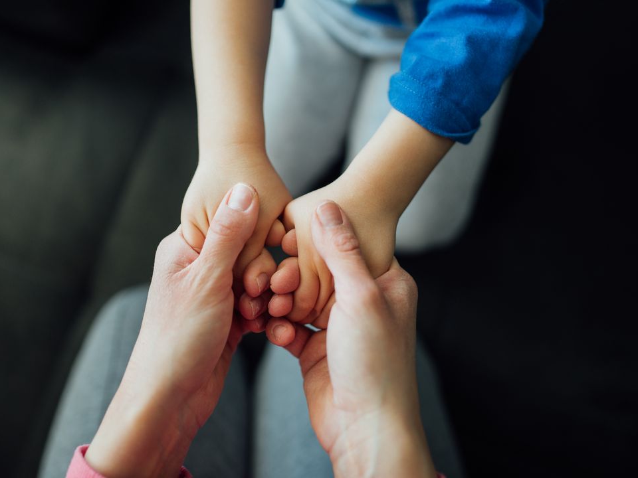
A string stretched from the pink sleeve at column 90, row 473 to the rolled-up blue cuff at column 430, row 109 would measure 34 centimetres.
